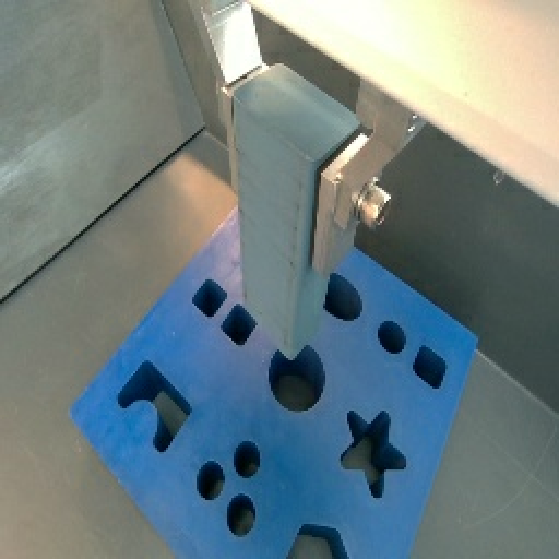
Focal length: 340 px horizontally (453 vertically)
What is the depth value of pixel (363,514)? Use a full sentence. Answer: From the lens, pixel (363,514) is about 22.1cm away.
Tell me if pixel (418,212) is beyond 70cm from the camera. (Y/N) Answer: N
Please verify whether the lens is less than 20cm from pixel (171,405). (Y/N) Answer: N
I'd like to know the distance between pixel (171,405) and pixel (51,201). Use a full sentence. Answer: A straight line from pixel (171,405) to pixel (51,201) would be 21.7cm long.
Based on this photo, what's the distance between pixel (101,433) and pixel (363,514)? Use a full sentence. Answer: A string stretched from pixel (101,433) to pixel (363,514) would measure 18.4cm.
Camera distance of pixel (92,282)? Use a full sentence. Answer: The range from the camera to pixel (92,282) is 35.3cm.
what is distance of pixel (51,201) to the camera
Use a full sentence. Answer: The distance between the camera and pixel (51,201) comes out to 36.2cm.
